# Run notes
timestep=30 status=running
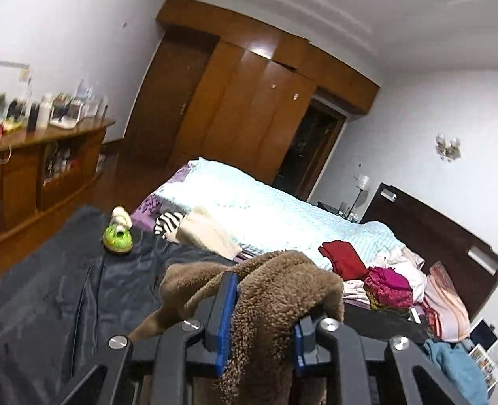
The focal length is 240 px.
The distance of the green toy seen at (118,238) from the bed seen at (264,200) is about 132 centimeters.
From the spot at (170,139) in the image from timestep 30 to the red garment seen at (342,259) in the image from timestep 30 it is 330 centimeters.
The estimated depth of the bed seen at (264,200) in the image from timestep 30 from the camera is 171 centimeters.
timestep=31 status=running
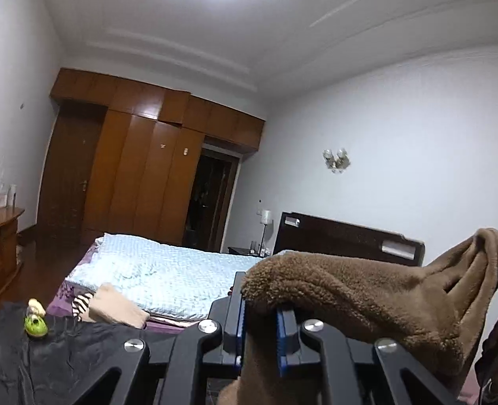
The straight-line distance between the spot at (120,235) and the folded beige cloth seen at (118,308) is 131 centimeters.
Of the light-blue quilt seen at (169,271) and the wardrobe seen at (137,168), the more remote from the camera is the wardrobe.
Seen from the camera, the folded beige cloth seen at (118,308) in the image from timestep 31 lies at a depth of 79 centimeters.
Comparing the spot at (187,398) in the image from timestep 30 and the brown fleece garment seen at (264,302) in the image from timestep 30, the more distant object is the brown fleece garment seen at (264,302) in the image from timestep 30.
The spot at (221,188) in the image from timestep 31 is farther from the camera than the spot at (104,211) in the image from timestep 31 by 162 centimeters.
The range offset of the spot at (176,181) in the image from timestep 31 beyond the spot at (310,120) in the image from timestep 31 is 56 centimeters.
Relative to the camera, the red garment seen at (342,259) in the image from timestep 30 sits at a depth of 127 centimeters.
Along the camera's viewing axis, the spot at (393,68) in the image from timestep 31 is 179 centimeters out.
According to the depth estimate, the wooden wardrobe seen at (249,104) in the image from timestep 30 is 317 centimeters from the camera.
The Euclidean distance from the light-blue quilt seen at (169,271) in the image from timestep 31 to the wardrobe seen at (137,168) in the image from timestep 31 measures 214 centimeters.
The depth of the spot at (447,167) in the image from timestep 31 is 129 centimeters.
